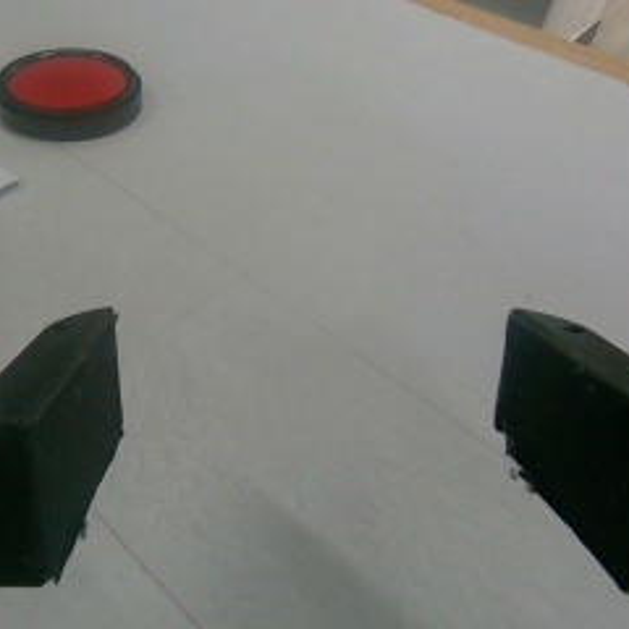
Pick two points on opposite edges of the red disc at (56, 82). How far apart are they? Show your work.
True span ≈ 5.5 cm
Edge pixels: (9, 82), (127, 82)
Span in pixels = 127 - 9 = 118 px
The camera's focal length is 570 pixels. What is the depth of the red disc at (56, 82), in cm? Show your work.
Depth = focal length · true span / span in pixels = 570 · 5.5 / 118 = 26.6 cm
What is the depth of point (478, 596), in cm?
13.8
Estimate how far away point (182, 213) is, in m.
0.230
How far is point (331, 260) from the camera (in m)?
0.217
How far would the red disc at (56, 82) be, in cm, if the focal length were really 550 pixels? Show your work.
Depth = focal length · true span / span in pixels = 550 · 5.5 / 118 = 25.6 cm
